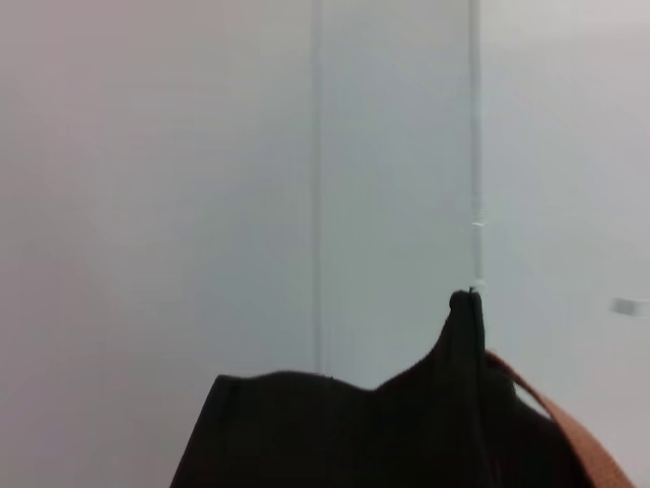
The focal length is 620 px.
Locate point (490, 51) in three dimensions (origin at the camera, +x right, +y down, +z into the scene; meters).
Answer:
(0.239, -0.272, 0.868)

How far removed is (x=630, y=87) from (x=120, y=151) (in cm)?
71.9

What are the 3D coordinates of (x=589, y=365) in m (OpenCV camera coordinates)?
(0.376, 0.165, 0.865)

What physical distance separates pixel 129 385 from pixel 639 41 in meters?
0.808

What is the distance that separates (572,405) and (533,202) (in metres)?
0.291

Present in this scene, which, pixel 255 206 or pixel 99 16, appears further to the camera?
pixel 255 206

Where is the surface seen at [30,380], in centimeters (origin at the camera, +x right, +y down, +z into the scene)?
(-18.7, 8.7, 40.8)

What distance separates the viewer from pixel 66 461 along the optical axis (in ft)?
1.390

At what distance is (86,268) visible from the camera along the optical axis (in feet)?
1.437

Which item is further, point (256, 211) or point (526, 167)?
point (526, 167)

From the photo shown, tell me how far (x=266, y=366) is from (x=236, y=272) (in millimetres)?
92

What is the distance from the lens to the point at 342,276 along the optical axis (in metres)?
0.656

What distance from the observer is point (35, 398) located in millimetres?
409

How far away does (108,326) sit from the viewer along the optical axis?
17.58 inches

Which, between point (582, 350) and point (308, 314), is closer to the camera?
point (308, 314)

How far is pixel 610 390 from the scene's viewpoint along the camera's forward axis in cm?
85.1

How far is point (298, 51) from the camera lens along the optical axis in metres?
0.606

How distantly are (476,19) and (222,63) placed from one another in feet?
1.479

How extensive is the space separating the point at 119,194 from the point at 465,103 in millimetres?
522

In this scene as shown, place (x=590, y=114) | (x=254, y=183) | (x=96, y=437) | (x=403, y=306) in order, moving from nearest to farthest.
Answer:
(x=96, y=437), (x=254, y=183), (x=403, y=306), (x=590, y=114)

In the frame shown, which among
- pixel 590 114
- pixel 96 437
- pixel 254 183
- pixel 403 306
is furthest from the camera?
pixel 590 114

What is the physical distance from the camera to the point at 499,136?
88.8cm

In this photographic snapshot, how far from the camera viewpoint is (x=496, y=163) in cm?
88.2
